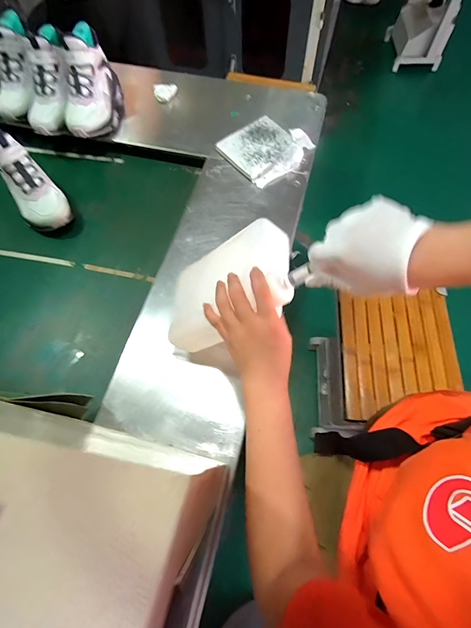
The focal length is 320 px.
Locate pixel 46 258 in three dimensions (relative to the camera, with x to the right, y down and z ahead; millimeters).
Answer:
(-396, -115, 676)

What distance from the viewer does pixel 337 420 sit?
1071mm

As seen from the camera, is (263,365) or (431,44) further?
(431,44)

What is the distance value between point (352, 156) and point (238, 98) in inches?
49.27

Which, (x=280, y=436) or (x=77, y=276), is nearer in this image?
(x=280, y=436)

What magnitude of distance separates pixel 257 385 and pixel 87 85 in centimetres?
78.8

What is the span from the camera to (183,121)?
2.770 feet

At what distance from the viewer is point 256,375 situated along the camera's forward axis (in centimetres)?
37.5

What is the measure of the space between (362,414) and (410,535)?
60.6 cm

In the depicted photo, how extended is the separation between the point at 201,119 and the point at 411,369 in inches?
32.80

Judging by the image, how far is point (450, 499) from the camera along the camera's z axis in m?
0.197

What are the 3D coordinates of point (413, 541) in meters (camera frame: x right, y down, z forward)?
(0.109, 0.140, 0.198)

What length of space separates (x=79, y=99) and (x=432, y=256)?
0.817 metres

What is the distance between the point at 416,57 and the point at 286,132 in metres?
2.003

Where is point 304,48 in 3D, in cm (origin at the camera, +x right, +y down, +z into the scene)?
(34.2, -131.3, 160.1)

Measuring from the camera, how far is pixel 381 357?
81.1 cm

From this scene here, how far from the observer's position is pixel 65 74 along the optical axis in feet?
2.425

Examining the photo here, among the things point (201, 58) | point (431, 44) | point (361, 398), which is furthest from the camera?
point (431, 44)

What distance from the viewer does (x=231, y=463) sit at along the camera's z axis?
48.6 cm

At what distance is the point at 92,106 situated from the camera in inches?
29.37

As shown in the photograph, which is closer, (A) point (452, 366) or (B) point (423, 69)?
(A) point (452, 366)

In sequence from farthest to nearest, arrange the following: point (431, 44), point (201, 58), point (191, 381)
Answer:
point (431, 44) > point (201, 58) > point (191, 381)

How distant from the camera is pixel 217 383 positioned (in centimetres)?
52.0
